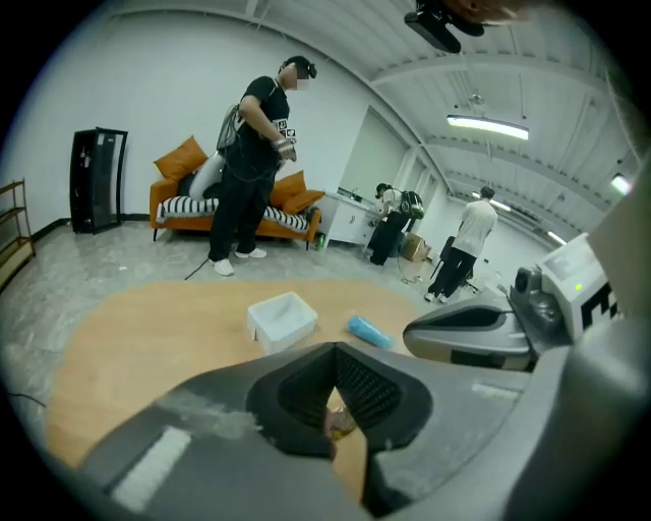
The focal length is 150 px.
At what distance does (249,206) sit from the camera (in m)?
1.03

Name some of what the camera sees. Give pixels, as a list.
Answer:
- brown wrapper [341, 423]

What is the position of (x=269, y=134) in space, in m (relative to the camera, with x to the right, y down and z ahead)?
(-0.347, -0.735, 0.668)

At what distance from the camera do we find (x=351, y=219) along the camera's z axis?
222.5cm

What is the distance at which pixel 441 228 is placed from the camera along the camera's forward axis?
186.88 inches

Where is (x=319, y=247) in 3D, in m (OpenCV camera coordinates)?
(-0.154, -0.252, 2.066)

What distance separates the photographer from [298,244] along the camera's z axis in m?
2.01

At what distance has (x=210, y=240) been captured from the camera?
0.93 m

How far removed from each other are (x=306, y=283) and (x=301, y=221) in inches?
52.60

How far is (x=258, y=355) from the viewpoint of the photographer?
0.740ft

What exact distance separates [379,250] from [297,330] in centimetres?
224.4

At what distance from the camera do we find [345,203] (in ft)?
6.59

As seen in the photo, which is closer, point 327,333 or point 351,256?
point 327,333

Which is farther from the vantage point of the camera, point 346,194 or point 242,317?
point 346,194

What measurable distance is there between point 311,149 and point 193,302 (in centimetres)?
228.4

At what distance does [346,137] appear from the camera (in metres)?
1.92

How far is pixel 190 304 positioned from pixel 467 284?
6.25m

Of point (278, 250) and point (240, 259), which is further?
point (278, 250)
